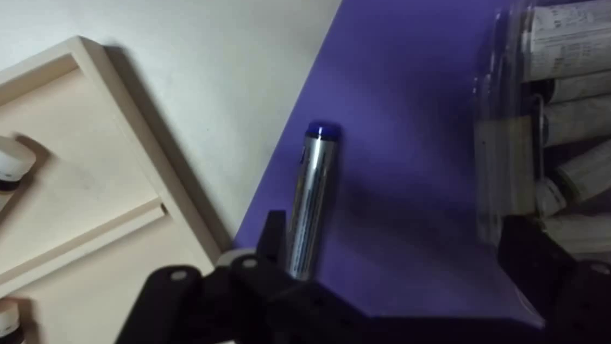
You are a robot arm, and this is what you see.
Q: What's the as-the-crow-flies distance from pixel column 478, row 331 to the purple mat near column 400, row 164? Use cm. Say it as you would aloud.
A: Fifteen centimetres
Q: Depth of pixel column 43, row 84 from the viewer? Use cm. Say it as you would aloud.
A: Twenty-one centimetres
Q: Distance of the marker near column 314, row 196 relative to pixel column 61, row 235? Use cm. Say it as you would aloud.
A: Fifteen centimetres
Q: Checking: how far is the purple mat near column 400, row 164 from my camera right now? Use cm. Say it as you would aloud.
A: Twenty-four centimetres
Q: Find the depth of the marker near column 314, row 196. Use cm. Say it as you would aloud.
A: Twenty-three centimetres
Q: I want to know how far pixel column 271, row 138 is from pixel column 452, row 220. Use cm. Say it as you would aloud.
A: Twelve centimetres
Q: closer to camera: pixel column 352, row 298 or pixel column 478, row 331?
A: Pixel column 478, row 331
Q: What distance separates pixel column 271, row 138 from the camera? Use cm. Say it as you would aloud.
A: Twenty-three centimetres
